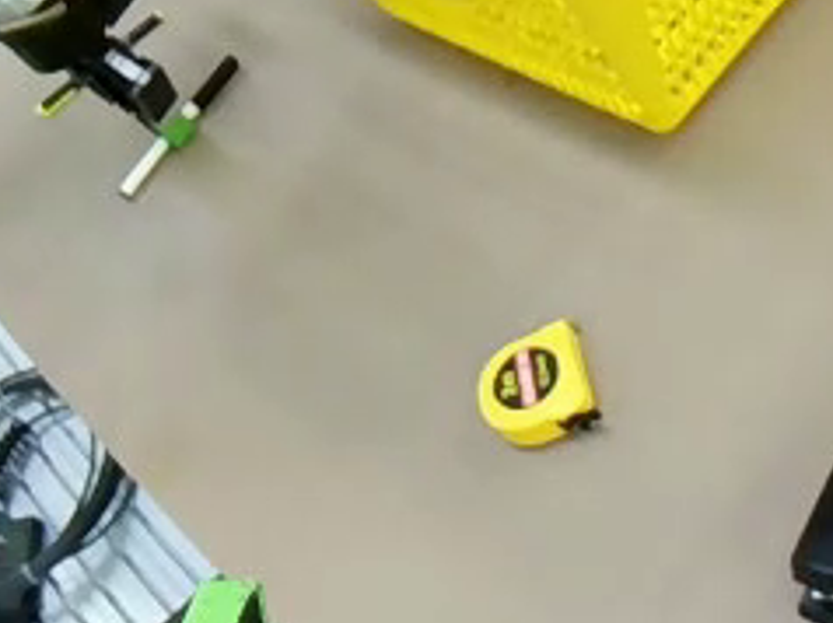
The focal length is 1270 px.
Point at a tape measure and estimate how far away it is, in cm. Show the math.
Position in the image: (537, 386)
Edge pixels: (482, 406), (585, 371)
Span in the image = sqrt((585 - 482)^2 + (406 - 371)^2) = 109 px
Real span: about 5.8 cm
Depth = focal length * real span / span in the image = 1270 * 5.8 / 109 = 67.6 cm
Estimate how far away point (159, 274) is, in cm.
84.0
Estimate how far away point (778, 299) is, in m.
0.670
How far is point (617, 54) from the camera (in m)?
0.684
